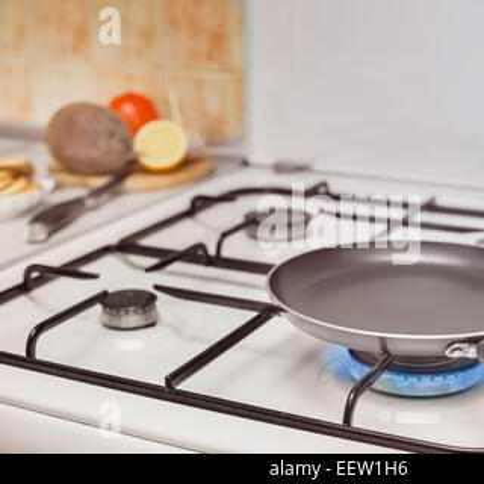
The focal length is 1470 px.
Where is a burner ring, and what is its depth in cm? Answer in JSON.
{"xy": [129, 309], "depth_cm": 132.0}
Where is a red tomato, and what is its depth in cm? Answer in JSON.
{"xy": [135, 109], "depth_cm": 190.3}
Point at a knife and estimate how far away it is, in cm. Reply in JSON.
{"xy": [74, 207], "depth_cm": 161.3}
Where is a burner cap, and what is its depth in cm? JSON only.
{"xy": [418, 363], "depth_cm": 121.5}
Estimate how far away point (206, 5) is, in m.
1.894
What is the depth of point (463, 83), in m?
1.686
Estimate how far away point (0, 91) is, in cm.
207.8
